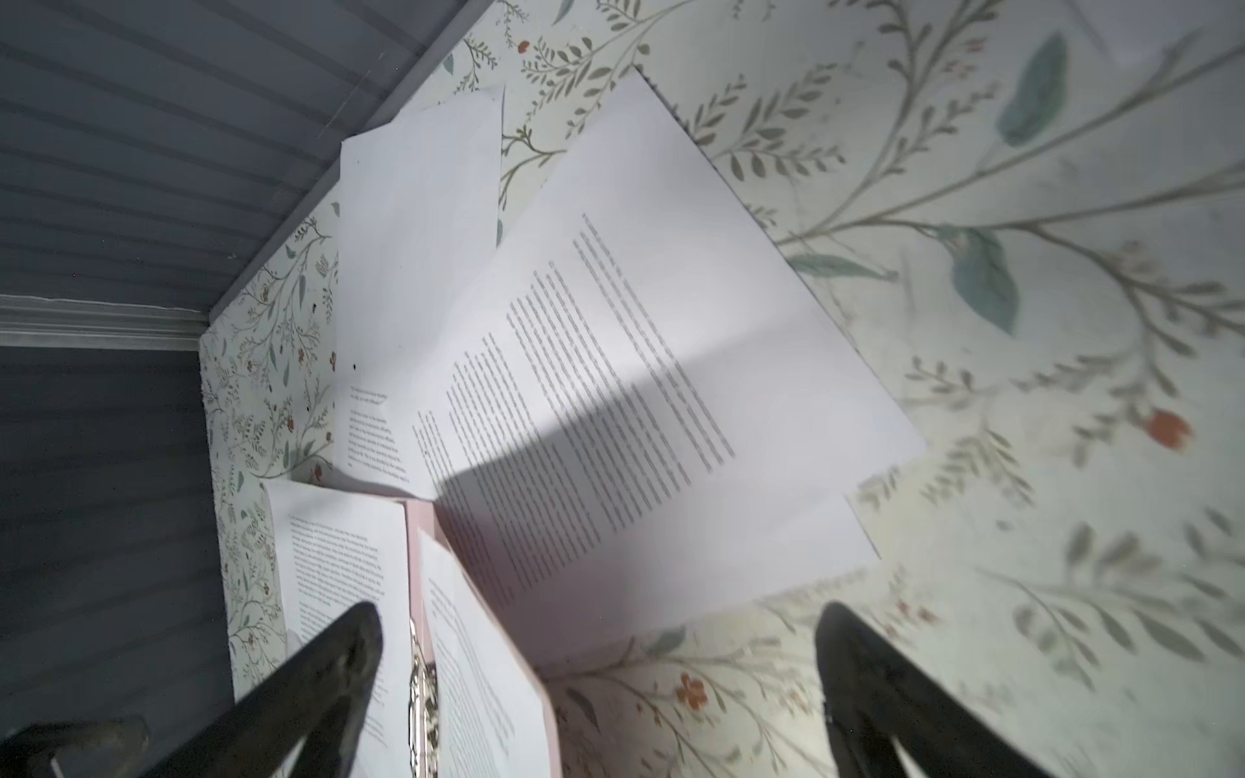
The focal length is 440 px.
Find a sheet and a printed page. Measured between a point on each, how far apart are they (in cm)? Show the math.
Sheet: at (650, 417), depth ≈ 22.0 cm
Printed page: at (417, 190), depth ≈ 32.8 cm
Offset across the image ≈ 22.2 cm
Depth offset = 32.8 - 22.0 = 10.8 cm
Total distance = √(offset across the image² + depth offset²) = √(22.2² + 10.8²) = 24.7 cm
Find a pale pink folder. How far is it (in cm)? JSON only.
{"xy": [421, 511], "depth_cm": 33.0}
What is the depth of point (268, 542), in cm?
50.4
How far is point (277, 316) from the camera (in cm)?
47.5
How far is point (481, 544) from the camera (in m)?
0.29
